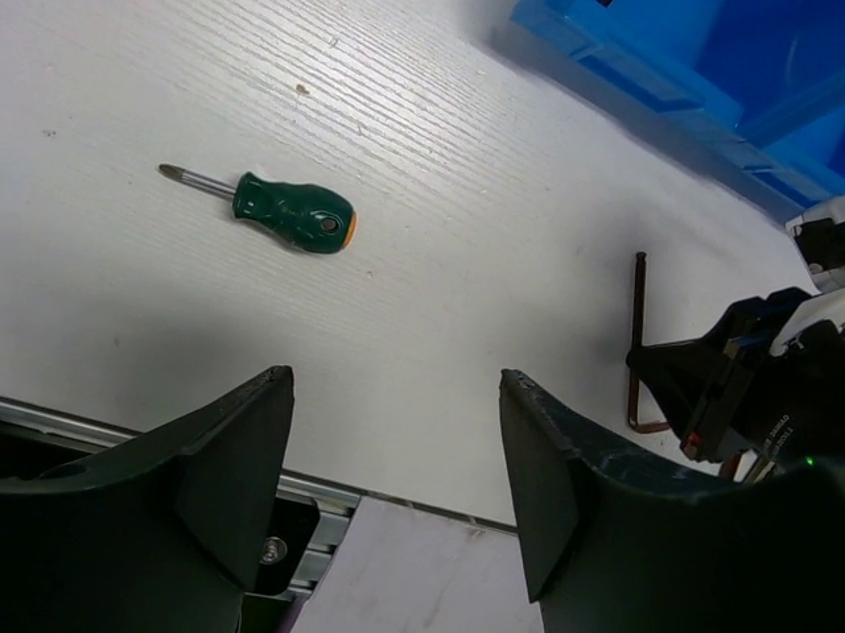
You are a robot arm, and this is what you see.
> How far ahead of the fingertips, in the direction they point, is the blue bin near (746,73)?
22.1 centimeters.
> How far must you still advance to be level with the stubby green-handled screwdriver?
12.1 centimeters in the pointing direction.
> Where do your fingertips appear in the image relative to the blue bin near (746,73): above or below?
The fingertips appear below the blue bin near (746,73) in the image.
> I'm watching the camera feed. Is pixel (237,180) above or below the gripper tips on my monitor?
In the photo, pixel (237,180) is above the gripper tips.
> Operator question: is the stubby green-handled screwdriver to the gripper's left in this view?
Yep.
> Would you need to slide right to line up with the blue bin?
Yep.
